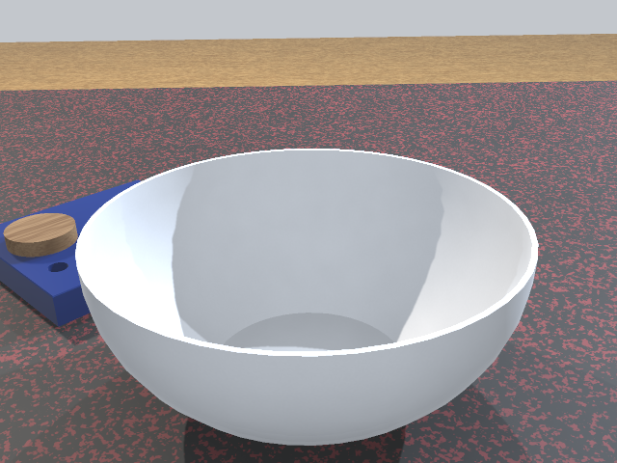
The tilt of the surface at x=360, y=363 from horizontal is 88 degrees.
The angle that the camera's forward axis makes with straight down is 64 degrees.
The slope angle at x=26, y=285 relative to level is 90 degrees.
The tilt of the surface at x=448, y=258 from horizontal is 62 degrees.
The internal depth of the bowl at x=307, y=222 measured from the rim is 0.069 meters.
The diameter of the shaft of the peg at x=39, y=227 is 0.037 meters.
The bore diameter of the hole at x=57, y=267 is 0.010 meters.
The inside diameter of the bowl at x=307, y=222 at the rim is 0.168 meters.
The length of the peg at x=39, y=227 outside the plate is 0.008 meters.
